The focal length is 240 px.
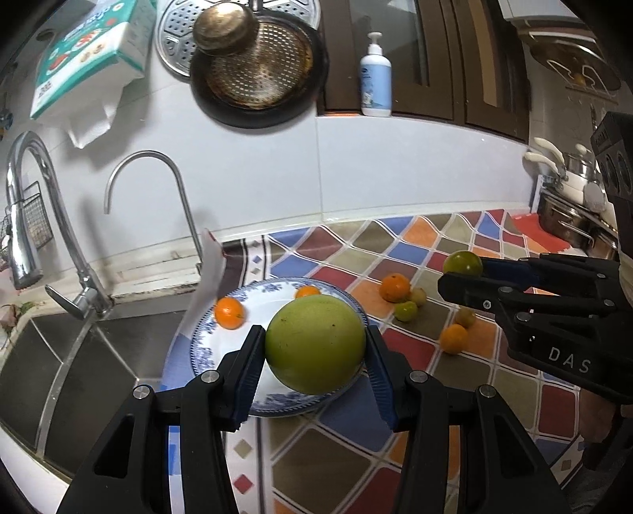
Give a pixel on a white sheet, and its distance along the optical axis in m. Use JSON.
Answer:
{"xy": [206, 285], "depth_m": 0.340}

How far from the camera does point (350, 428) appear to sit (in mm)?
187

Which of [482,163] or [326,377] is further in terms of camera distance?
[482,163]

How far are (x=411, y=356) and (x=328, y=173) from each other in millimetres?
341

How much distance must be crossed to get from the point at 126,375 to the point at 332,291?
0.340m

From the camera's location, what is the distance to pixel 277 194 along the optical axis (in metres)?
0.433

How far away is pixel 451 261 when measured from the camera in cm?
13.9

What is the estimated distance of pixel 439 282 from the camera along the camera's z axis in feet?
0.458

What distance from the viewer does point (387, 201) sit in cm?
48.1

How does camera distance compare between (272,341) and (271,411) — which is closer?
(272,341)

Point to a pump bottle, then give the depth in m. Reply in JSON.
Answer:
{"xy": [375, 79], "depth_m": 0.346}

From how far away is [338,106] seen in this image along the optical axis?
419mm

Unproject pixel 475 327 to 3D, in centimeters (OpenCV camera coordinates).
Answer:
(21.7, 8.0, 26.7)

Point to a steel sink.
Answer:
(59, 364)

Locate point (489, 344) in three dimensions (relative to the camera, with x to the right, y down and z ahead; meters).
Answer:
(0.225, 0.097, 0.241)

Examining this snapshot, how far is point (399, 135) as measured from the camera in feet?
1.336

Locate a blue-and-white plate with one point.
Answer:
(222, 348)

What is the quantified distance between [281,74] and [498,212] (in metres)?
0.621

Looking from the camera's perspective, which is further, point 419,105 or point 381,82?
point 419,105

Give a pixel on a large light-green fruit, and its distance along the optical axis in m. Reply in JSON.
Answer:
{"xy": [315, 344], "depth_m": 0.091}

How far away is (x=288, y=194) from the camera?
438 mm

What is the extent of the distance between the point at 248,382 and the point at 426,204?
0.539 m
